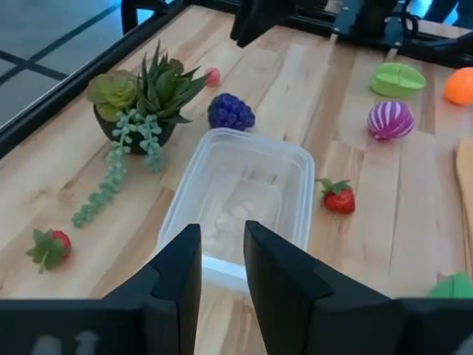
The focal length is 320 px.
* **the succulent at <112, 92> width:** 6 centimeters
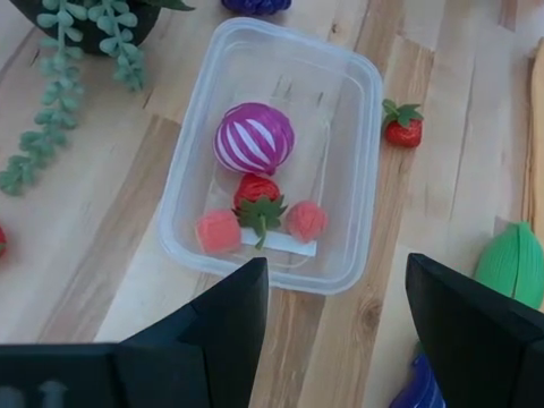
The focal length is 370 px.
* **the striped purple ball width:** 5 centimeters
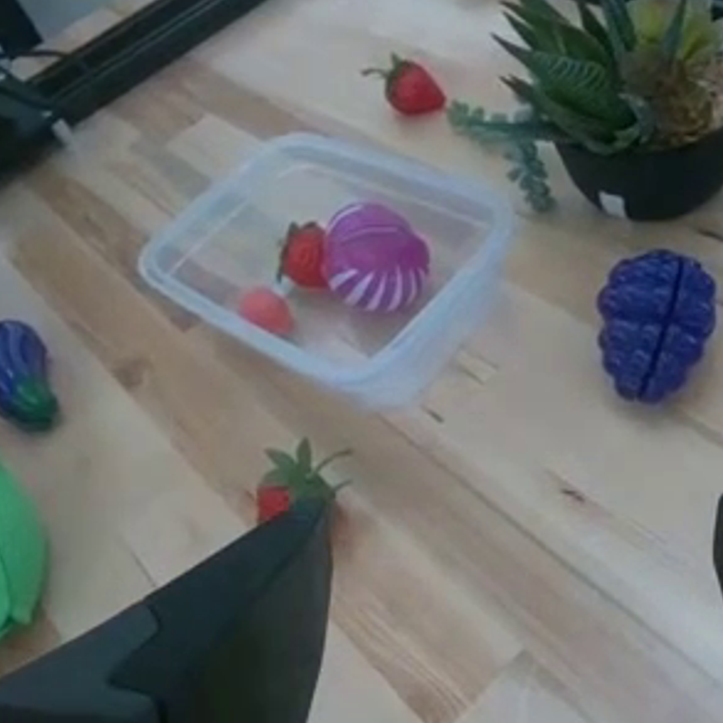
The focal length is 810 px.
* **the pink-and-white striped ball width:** 5 centimeters
